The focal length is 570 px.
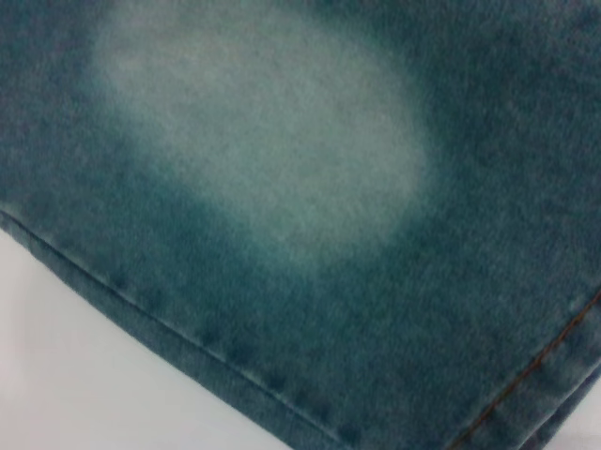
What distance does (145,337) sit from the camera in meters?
0.25

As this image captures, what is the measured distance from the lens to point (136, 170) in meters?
0.26

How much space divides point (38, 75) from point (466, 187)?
0.22m

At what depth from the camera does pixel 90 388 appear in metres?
0.26

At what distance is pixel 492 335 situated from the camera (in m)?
0.20

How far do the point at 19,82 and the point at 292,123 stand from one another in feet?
0.51

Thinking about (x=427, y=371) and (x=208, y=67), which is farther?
(x=208, y=67)

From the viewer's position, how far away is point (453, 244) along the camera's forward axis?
20.8 centimetres

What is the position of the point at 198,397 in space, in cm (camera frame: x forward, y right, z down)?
(23.7, -4.5, 7.1)

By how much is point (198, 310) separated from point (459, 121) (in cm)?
13.0

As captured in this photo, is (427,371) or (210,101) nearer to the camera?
(427,371)

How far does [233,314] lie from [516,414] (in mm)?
112

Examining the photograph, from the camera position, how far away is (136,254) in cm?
25.5

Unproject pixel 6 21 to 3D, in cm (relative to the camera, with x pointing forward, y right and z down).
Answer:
(30.3, -15.9, -10.9)

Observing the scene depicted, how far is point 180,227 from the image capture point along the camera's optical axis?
25.0 centimetres

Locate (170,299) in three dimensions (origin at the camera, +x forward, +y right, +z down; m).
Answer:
(0.245, -0.059, 0.031)

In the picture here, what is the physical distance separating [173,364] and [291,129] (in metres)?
0.11

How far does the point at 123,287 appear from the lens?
0.833 ft

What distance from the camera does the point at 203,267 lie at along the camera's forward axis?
243 mm

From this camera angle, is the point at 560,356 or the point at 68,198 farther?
the point at 68,198

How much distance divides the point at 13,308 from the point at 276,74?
0.17m
